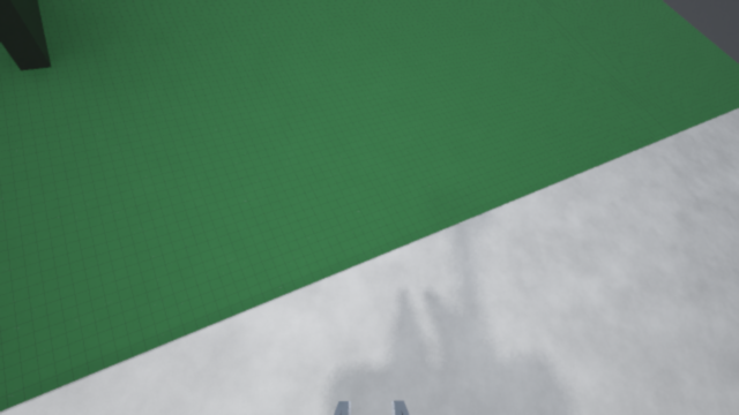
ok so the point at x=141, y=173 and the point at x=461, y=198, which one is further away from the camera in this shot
The point at x=461, y=198 lies farther out.
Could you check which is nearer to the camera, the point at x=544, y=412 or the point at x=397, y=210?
The closer one is the point at x=544, y=412.
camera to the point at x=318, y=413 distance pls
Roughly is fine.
The camera is 0.3 metres from the point at x=318, y=413.
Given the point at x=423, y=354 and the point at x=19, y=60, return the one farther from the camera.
My answer is the point at x=19, y=60.
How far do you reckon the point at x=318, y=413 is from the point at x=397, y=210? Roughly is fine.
Straight line: 1.3 metres.
